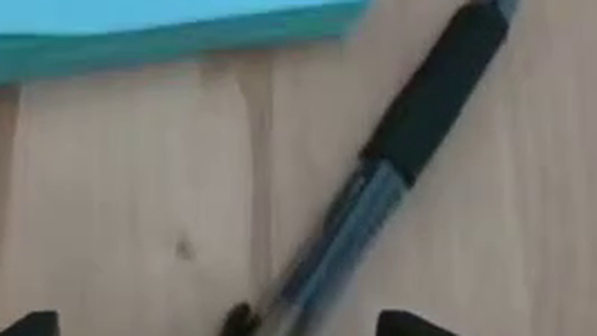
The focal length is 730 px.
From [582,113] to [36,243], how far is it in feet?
0.35

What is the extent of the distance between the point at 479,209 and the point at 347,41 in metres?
0.04

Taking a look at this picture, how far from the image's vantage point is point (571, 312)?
0.14m

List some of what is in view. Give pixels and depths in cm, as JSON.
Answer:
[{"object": "black pen", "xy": [334, 234], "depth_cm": 12.9}]

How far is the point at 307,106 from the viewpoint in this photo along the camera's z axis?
0.462ft

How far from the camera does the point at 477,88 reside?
0.15 m

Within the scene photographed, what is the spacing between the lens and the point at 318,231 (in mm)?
131

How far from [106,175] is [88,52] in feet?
0.07

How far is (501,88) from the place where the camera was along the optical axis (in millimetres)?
151

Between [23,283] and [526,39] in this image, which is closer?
[23,283]

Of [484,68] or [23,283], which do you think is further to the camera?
[484,68]

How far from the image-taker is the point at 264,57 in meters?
0.14

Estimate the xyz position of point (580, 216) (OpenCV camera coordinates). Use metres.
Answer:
(0.050, 0.009, 0.145)

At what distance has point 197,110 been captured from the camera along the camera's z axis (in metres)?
0.14

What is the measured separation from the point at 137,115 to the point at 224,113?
16mm

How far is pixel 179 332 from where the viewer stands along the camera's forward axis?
120 mm

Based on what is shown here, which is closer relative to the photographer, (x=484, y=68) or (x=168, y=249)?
(x=168, y=249)

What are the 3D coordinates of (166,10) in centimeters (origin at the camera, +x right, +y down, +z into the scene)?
(-2.4, -2.8, 12.9)
